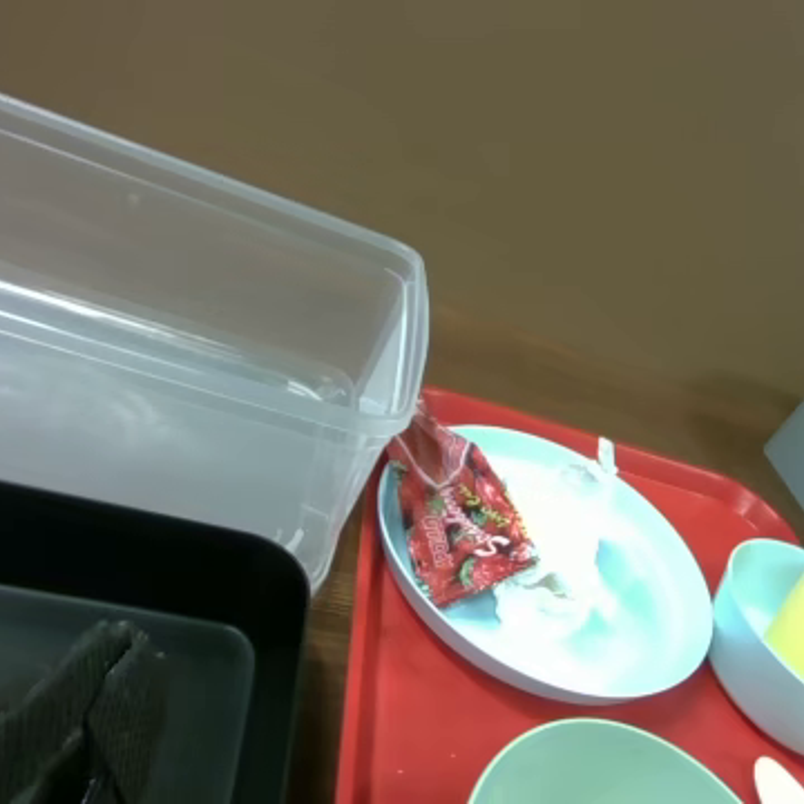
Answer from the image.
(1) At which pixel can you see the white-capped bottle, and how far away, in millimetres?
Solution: The camera can't see the white-capped bottle from here.
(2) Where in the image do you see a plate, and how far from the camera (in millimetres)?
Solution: (x=644, y=615), 380 mm
